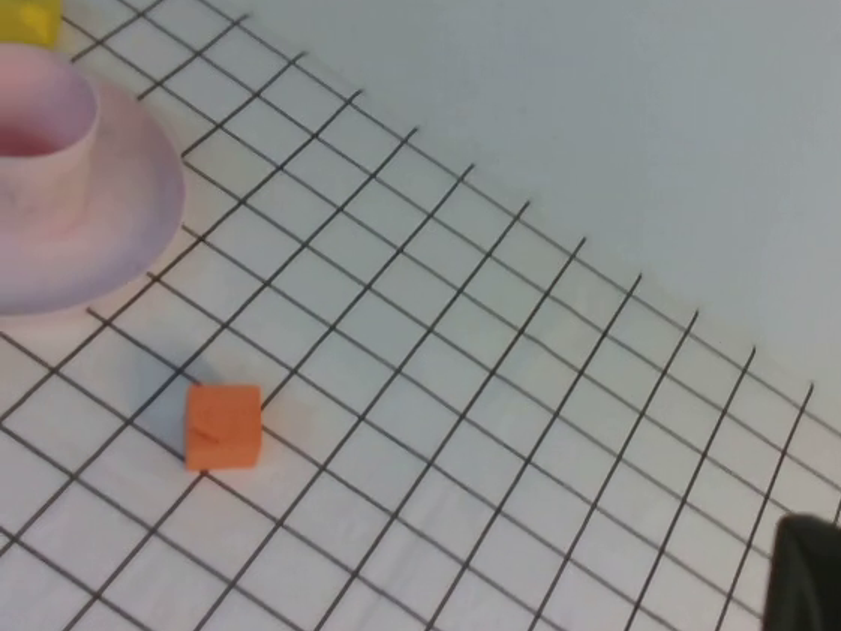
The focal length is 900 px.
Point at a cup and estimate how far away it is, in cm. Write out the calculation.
Position in the image: (48, 101)
Edge pixels: (49, 51), (49, 236)
Apparent span = 236 - 51 = 185 px
Real span ≈ 10.3 cm
Distance from the camera = focal length × real span / apparent span = 900 × 10.3 / 185 = 50.1 cm
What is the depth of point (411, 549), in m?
0.518
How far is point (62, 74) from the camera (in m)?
0.509
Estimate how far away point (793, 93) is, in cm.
51.5
